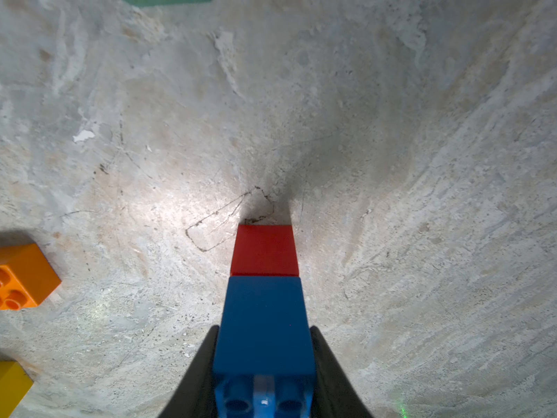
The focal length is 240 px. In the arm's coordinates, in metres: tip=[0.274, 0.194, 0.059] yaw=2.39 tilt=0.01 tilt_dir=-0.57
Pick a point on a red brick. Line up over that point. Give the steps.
Red brick: at (264, 249)
Going straight down, the gripper lands at: (262, 340)
Offset right in the image ≈ 0.000 m
Offset up in the image ≈ 0.016 m
Image right, in the arm's axes = (cos(yaw), sin(yaw)) = (cos(2.39), sin(2.39)) = (-0.731, 0.683)
Image up, in the arm's axes = (-sin(yaw), cos(yaw)) = (-0.683, -0.731)
Move = offset right × image right + offset up × image up = 0.000 × (-0.731, 0.683) + 0.016 × (-0.683, -0.731) = (-0.011, -0.012) m
Goal = tip + move = (0.274, 0.194) + (-0.011, -0.012) = (0.263, 0.182) m
Length of the move = √((-0.011)² + (-0.012)²) = 0.016 m
Lined up before moving (within 0.02 m)? 0.016 < 0.02, so yes
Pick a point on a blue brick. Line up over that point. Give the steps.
Blue brick: at (263, 307)
Going straight down, the gripper lands at: (262, 340)
Offset right in the image ≈ 0.000 m
Offset up in the image ≈ 0.016 m
Image right, in the arm's axes = (cos(yaw), sin(yaw)) = (cos(2.39), sin(2.39)) = (-0.731, 0.683)
Image up, in the arm's axes = (-sin(yaw), cos(yaw)) = (-0.683, -0.731)
Move = offset right × image right + offset up × image up = 0.000 × (-0.731, 0.683) + 0.016 × (-0.683, -0.731) = (-0.011, -0.012) m
Goal = tip + move = (0.274, 0.194) + (-0.011, -0.012) = (0.263, 0.182) m
Length of the move = √((-0.011)² + (-0.012)²) = 0.016 m
Lined up before moving (within 0.02 m)? 0.016 < 0.02, so yes
